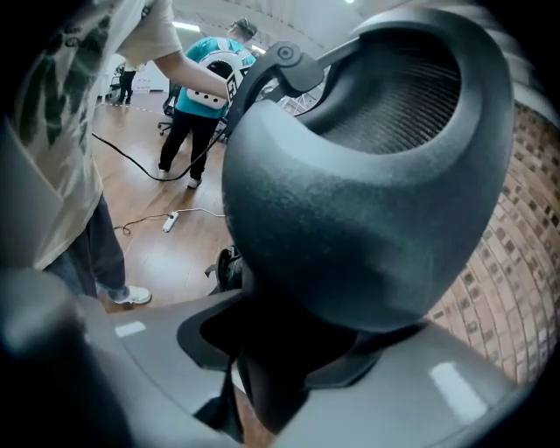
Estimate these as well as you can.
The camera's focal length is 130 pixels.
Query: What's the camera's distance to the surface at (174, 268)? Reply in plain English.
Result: Depth: 777 millimetres.
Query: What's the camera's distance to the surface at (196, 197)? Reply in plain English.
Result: Depth: 1274 millimetres.
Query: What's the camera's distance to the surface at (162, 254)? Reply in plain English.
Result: Depth: 770 millimetres.
